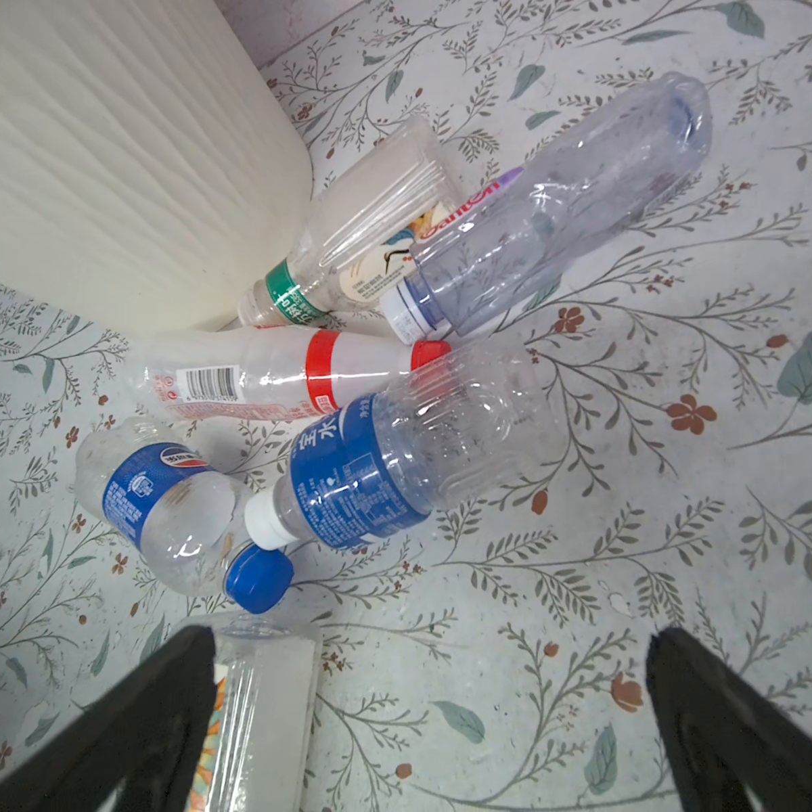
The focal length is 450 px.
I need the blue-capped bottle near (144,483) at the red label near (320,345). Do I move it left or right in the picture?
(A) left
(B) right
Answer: (B) right
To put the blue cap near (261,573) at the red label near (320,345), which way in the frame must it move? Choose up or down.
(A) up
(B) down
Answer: (A) up
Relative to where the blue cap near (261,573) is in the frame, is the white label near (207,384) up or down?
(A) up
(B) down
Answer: (A) up
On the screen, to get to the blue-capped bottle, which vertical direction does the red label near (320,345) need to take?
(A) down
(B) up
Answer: (A) down
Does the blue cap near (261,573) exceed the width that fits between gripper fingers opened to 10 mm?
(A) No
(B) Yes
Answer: (B) Yes
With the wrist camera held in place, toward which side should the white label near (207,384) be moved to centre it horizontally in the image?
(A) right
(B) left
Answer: (A) right
